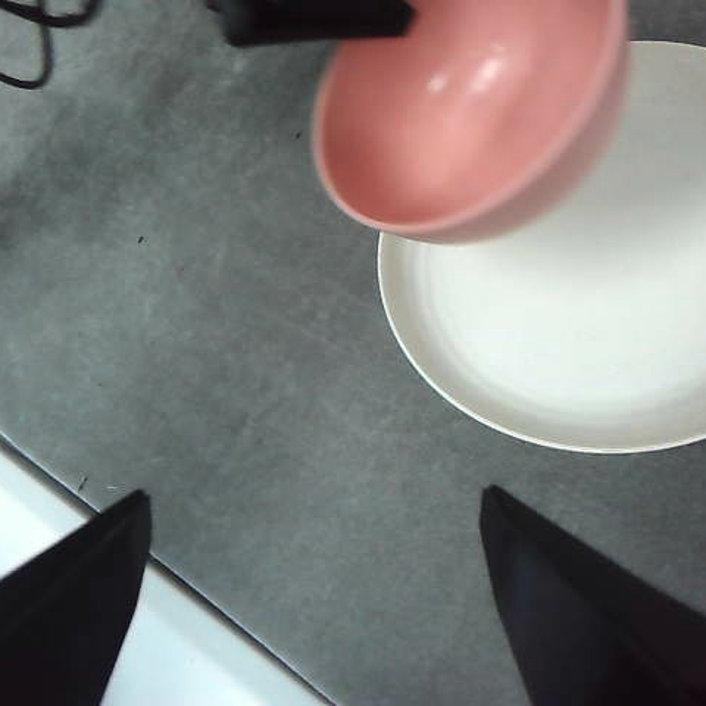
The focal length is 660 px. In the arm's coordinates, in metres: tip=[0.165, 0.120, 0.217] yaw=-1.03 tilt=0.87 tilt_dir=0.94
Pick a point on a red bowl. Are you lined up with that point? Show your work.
Red bowl: pixel (465, 119)
Going straight down, the gripper lands at: (497, 585)
Offset right in the image ≈ 0.018 m, after correcting for the viewing angle (in raw pixels, the point is left of the landing spot)
Offset up in the image ≈ 0.187 m
Image right, in the arm's axes = (cos(yaw), sin(yaw)) = (cos(-1.03), sin(-1.03)) = (0.515, -0.857)
Image up, in the arm's axes = (-sin(yaw), cos(yaw)) = (0.857, 0.515)
Move = offset right · image right + offset up · image up = 0.018 · (0.515, -0.857) + 0.187 · (0.857, 0.515) = (0.170, 0.081) m
New position = tip + move = (0.165, 0.120) + (0.170, 0.081) = (0.335, 0.201) m
Distance to move = √(0.170² + 0.081²) = 0.188 m
Lined up (within 0.02 m)? 0.188 ≥ 0.02, so no
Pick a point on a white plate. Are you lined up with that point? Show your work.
White plate: pixel (596, 311)
Going straight down, the gripper lands at: (497, 585)
Offset right in the image ≈ 0.057 m
Offset up in the image ≈ 0.117 m
Image right, in the arm's axes = (cos(yaw), sin(yaw)) = (cos(-1.03), sin(-1.03)) = (0.515, -0.857)
Image up, in the arm's axes = (-sin(yaw), cos(yaw)) = (0.857, 0.515)
Move = offset right · image right + offset up · image up = 0.057 · (0.515, -0.857) + 0.117 · (0.857, 0.515) = (0.130, 0.011) m
New position = tip + move = (0.165, 0.120) + (0.130, 0.011) = (0.295, 0.131) m
Distance to move = √(0.130² + 0.011²) = 0.130 m
Lined up (within 0.02 m)? 0.130 ≥ 0.02, so no
